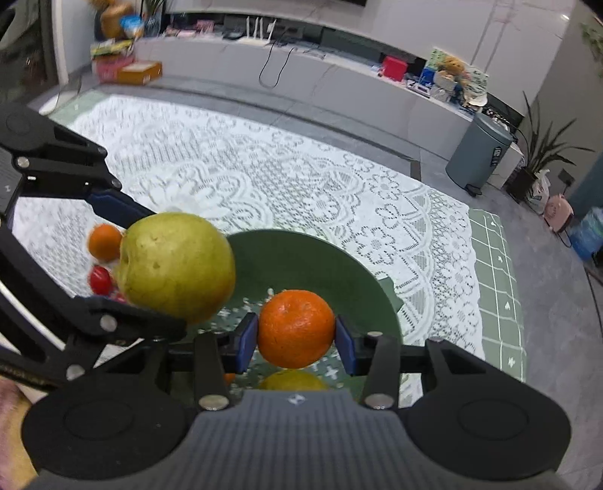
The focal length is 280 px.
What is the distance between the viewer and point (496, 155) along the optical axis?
43.89 inches

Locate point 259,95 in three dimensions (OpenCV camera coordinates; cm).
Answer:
(-23.1, -96.7, 153.6)

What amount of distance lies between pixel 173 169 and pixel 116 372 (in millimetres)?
397

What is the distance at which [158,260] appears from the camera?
120mm

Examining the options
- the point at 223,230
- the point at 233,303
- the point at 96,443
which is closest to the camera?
the point at 96,443

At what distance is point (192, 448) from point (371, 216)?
15.84 inches

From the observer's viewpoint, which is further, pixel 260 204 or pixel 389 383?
pixel 260 204

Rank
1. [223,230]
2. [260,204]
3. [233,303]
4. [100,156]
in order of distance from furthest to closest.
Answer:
[260,204]
[223,230]
[233,303]
[100,156]

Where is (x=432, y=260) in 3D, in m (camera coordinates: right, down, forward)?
(0.197, 0.011, 0.379)

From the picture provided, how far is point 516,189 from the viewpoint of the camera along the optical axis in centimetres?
141.3

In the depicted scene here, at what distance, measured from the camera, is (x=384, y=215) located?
0.417 metres

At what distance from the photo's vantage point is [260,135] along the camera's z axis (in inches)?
19.47

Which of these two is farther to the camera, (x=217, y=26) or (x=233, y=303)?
(x=217, y=26)

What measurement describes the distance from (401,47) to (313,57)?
1.825ft

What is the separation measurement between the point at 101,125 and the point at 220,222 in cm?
41.8

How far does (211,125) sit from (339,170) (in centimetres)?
26.3

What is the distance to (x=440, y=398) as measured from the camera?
54 millimetres

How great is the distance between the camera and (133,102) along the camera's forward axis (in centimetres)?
53.0

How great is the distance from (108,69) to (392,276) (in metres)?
2.383

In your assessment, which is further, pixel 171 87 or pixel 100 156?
pixel 171 87

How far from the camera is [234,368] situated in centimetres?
9.2

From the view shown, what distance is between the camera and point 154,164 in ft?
1.314

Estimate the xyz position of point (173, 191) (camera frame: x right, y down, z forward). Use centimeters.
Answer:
(-17.7, -8.8, 36.9)
